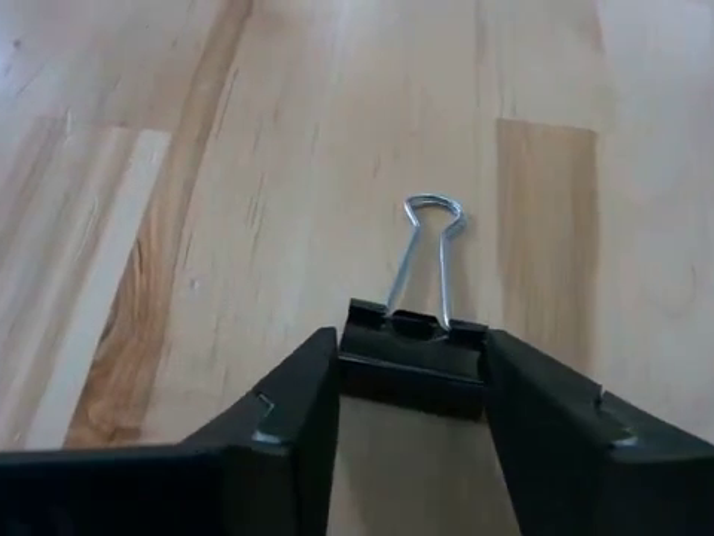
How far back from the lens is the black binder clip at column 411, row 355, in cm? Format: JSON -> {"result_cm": 10.0}
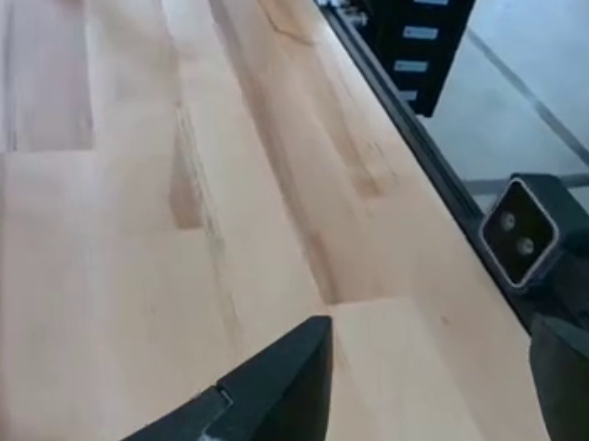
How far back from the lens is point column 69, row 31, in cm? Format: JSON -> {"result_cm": 39.7}
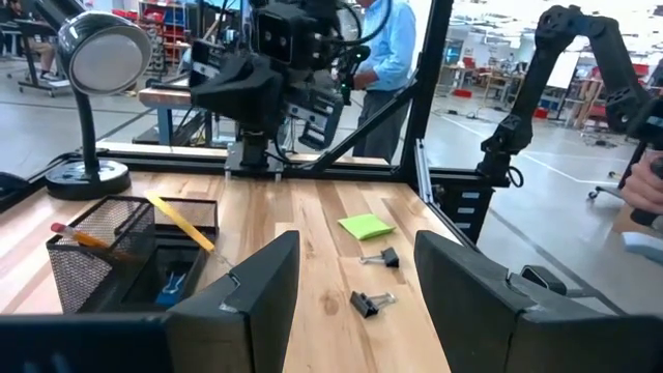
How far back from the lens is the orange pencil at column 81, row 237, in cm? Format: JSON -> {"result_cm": 28.8}
